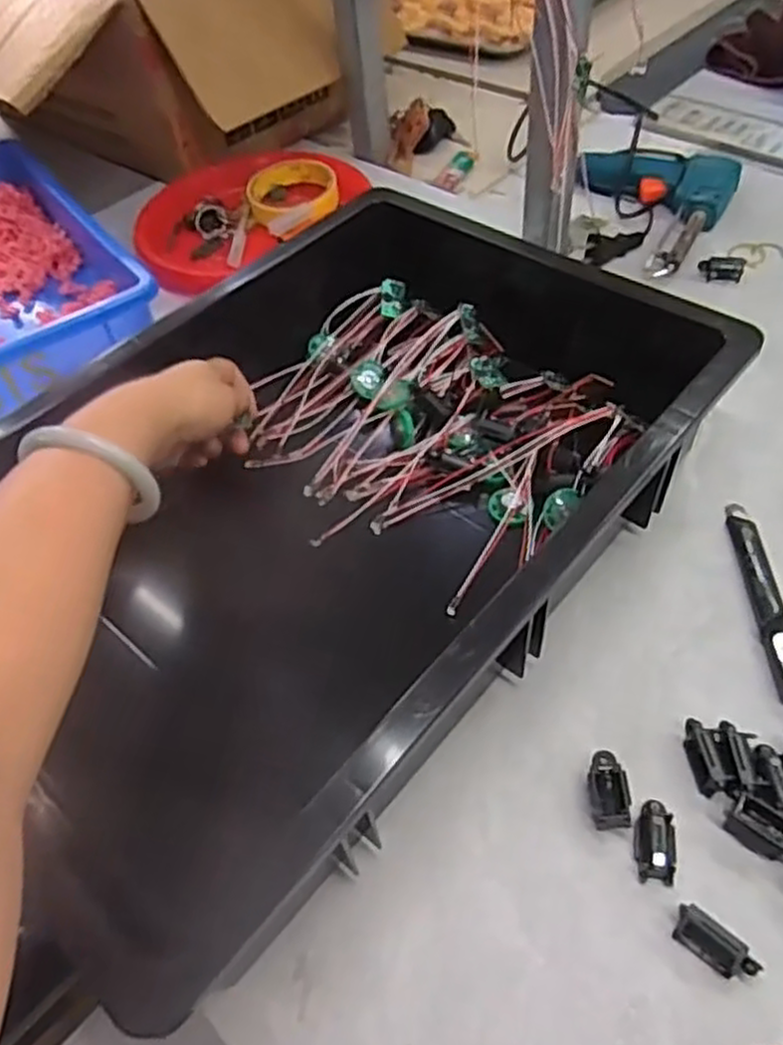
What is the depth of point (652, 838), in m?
0.337
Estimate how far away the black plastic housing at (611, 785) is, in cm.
36.2
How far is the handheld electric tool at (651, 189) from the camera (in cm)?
67.4
